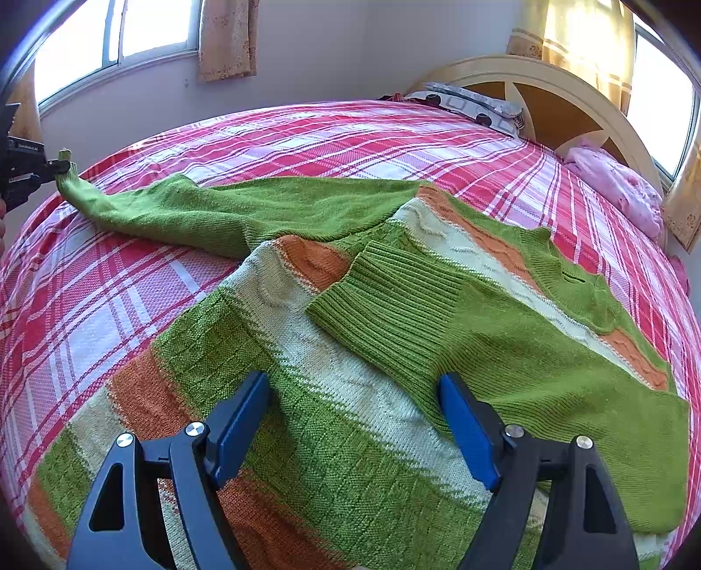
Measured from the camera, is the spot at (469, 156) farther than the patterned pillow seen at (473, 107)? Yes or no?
No.

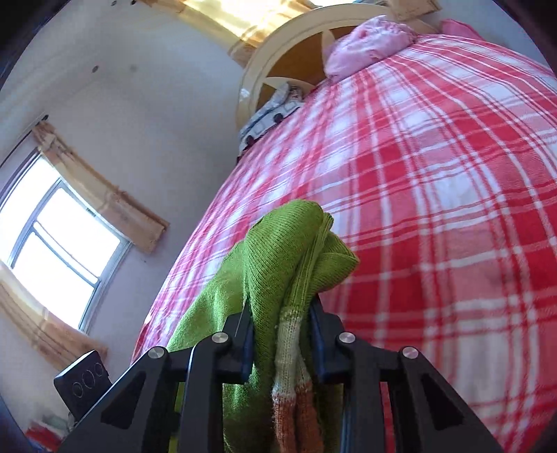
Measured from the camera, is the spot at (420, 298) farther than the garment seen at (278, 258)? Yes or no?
Yes.

